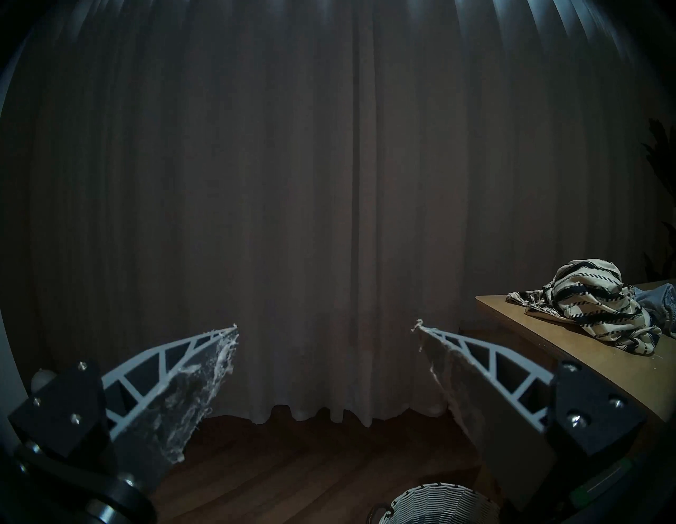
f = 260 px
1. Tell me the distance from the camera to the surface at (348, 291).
roughly 104.2 centimeters
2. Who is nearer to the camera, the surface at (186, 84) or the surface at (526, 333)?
the surface at (526, 333)
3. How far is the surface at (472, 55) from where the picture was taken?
roughly 95.3 centimeters
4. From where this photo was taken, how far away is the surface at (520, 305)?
roughly 46.0 centimeters
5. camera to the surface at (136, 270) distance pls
roughly 101.6 centimeters
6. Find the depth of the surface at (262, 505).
roughly 71.0 centimeters
